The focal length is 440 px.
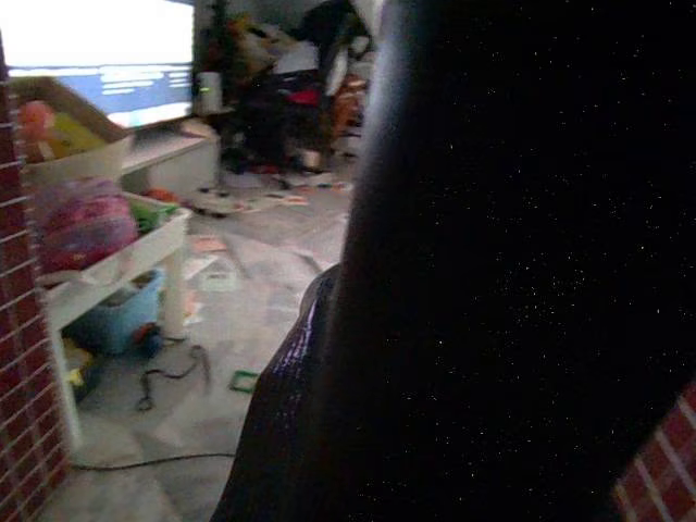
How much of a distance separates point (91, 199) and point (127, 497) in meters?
0.588

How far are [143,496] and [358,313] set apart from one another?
1.031 meters

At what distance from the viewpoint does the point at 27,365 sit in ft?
2.276

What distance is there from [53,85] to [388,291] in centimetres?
130.2

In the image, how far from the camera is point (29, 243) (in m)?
0.637

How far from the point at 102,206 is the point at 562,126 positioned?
96.3 centimetres

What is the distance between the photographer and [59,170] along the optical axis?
2.922 feet

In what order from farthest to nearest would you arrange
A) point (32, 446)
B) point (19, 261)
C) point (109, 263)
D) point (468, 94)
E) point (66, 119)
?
1. point (66, 119)
2. point (109, 263)
3. point (32, 446)
4. point (19, 261)
5. point (468, 94)

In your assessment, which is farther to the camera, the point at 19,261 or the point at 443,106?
the point at 19,261

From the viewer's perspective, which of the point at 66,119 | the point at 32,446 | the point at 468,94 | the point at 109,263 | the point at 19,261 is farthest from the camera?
the point at 66,119

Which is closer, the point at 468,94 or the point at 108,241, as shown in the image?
the point at 468,94

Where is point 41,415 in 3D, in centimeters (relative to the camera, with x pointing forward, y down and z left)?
(75.8, 27.0, 52.0)

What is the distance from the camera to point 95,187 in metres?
0.869

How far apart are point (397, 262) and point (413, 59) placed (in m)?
0.023

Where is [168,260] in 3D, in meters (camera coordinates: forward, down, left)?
(1.149, 0.007, 0.464)

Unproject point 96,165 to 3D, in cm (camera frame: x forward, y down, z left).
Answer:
(98.1, -20.3, 55.5)

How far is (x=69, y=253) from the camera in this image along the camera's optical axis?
32.44 inches

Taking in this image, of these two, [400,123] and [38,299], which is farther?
[38,299]

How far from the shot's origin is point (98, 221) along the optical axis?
854 millimetres

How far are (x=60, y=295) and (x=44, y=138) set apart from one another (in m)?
0.383

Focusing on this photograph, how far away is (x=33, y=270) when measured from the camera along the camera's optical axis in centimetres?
65.4

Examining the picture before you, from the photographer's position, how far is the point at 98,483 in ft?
2.917

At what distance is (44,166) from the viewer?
2.815ft
